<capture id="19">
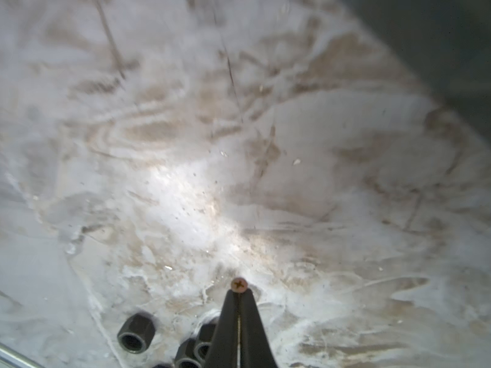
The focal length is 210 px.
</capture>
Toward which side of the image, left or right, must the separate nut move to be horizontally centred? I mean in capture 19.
right
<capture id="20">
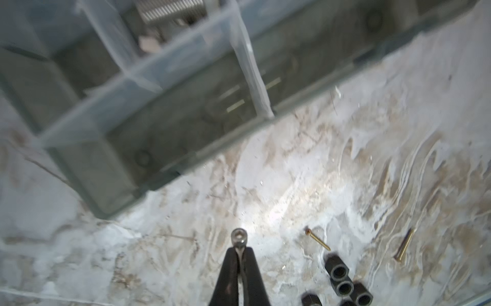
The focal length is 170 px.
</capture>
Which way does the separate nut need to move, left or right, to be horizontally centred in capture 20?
left
